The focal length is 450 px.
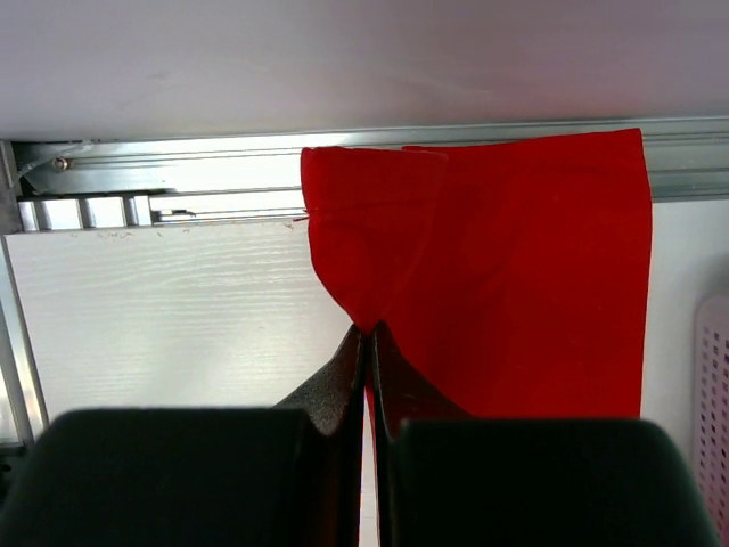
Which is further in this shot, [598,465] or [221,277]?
[221,277]

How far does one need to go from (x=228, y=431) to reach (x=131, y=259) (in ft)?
1.010

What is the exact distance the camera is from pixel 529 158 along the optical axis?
0.313m

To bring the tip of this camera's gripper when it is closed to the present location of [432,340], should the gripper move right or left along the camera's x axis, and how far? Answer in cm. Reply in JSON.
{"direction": "right", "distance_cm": 4.7}

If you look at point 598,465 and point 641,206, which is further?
point 641,206

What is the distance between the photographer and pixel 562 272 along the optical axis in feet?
1.073

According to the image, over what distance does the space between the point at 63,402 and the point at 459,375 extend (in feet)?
0.953

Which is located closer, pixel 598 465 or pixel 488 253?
pixel 598 465

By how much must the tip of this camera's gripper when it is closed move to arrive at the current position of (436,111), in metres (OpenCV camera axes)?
(0.040, -0.113, 0.107)

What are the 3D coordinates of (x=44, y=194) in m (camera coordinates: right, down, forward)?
(-0.230, -0.057, 0.312)

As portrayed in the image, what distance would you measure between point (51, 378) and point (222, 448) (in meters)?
0.361

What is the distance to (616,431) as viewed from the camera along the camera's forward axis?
0.033 m

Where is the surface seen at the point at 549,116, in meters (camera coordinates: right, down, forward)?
(0.121, -0.107, 0.300)

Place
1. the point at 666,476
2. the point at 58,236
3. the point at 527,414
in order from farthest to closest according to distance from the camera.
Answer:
the point at 527,414 → the point at 58,236 → the point at 666,476

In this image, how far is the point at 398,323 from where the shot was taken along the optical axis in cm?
32.3

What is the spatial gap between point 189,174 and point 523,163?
0.241 metres

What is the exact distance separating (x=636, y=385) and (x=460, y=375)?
0.469ft

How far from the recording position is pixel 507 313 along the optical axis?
12.96 inches

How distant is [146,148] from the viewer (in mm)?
324

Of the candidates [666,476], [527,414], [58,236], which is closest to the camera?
[666,476]

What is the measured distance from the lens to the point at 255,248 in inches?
12.02

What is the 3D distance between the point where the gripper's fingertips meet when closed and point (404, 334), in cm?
18.0

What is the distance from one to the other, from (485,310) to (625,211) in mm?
124

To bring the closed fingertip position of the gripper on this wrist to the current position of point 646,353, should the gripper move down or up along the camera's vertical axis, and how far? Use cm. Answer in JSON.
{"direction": "down", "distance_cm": 4.3}

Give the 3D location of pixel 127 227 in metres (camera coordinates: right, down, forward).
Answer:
(-0.167, -0.033, 0.304)

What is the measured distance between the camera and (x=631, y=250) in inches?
12.87

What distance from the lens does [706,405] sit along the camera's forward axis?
33.5 cm
